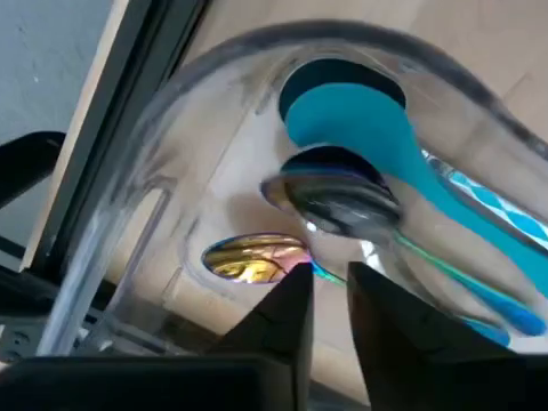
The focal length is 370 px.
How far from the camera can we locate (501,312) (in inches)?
7.79

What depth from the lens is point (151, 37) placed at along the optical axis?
127 millimetres

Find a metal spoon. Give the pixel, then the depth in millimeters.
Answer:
[340, 206], 144 millimeters

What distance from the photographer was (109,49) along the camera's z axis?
127 mm

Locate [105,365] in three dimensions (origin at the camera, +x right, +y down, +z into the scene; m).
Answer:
(-0.016, 0.015, 0.036)

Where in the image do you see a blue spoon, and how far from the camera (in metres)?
(381,126), 0.139 metres

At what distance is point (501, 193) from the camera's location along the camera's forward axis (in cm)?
16.6

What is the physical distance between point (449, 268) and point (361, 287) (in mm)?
122

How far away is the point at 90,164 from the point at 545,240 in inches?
8.33

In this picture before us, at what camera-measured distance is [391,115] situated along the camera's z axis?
0.446 feet

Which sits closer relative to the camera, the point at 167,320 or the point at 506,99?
the point at 506,99

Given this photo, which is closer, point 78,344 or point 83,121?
point 83,121

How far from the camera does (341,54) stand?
140 millimetres

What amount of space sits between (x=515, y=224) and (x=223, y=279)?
5.92 inches

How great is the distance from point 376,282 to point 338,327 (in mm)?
140

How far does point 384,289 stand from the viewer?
83mm

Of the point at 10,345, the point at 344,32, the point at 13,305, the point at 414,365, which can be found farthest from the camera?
the point at 10,345

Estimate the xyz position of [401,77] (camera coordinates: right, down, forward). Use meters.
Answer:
(0.051, -0.051, 0.145)

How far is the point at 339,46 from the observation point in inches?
5.48
